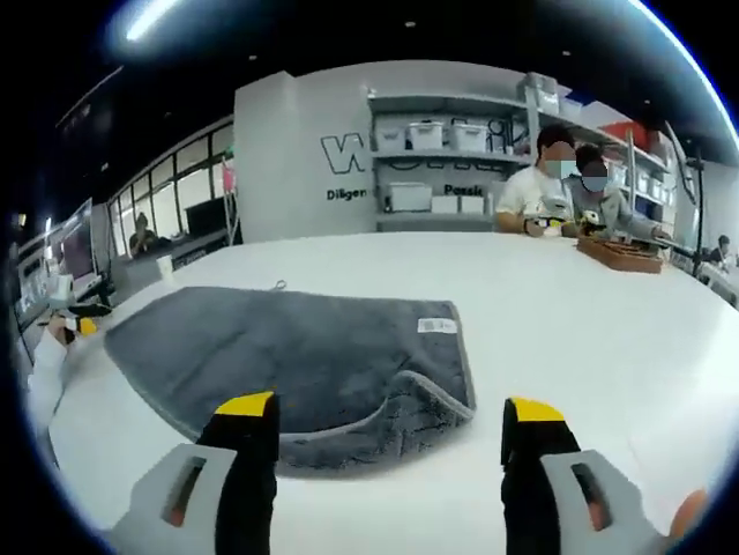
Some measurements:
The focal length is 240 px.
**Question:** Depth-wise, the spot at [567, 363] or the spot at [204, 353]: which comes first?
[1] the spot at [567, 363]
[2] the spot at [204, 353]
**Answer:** [1] the spot at [567, 363]

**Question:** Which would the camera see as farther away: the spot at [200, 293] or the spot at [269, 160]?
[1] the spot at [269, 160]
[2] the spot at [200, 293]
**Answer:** [1] the spot at [269, 160]

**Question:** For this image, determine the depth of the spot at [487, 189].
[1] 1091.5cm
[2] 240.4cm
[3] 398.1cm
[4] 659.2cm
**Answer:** [2] 240.4cm

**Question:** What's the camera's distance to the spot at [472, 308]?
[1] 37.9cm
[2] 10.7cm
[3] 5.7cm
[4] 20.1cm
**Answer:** [1] 37.9cm

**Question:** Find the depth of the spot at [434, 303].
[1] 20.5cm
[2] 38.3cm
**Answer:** [2] 38.3cm

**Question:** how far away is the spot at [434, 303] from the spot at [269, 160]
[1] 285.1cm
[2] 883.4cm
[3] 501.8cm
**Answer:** [1] 285.1cm

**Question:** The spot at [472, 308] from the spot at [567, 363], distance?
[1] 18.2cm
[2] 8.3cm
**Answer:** [1] 18.2cm

